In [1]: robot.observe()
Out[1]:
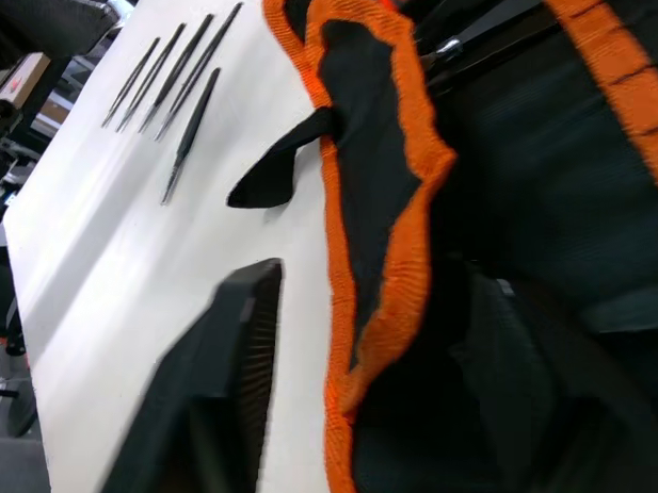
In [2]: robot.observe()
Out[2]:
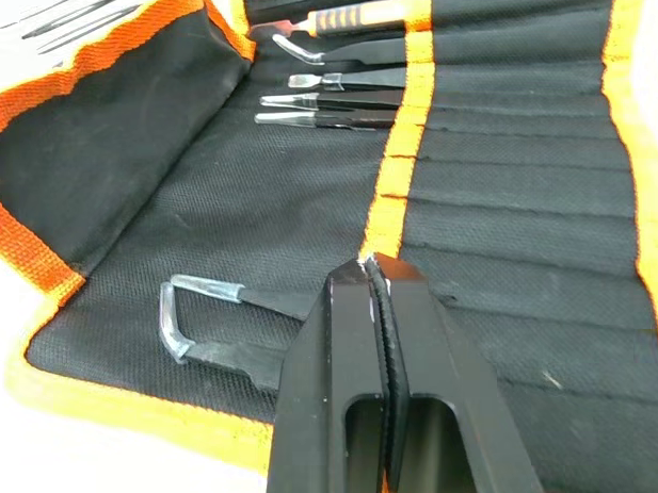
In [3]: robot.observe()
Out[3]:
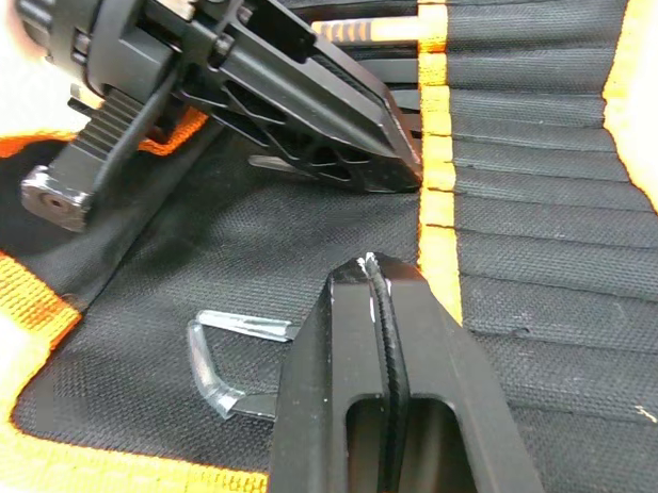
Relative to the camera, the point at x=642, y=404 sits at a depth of 8.2 centimeters.
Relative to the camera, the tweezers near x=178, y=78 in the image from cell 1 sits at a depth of 34.6 centimeters.
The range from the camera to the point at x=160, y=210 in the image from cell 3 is 13.4 centimeters.
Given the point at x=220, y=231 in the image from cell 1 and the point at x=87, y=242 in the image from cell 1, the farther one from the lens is the point at x=87, y=242 in the image from cell 1.
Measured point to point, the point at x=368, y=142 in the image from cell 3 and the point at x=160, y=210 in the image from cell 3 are 7.0 centimeters apart.
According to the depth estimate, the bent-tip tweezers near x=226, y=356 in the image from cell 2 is 9.7 centimeters from the camera.
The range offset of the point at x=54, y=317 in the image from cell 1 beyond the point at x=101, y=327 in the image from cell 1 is 5.4 centimeters.
